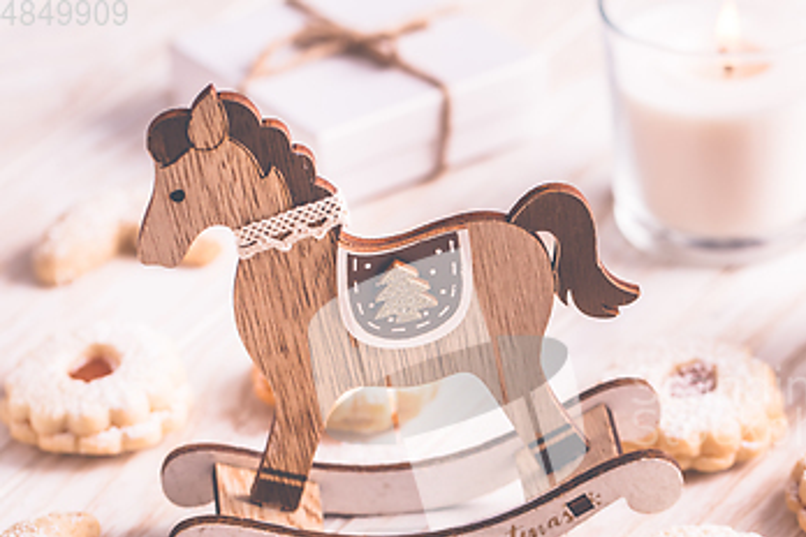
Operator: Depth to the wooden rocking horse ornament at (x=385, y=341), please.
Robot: 46.1 centimetres
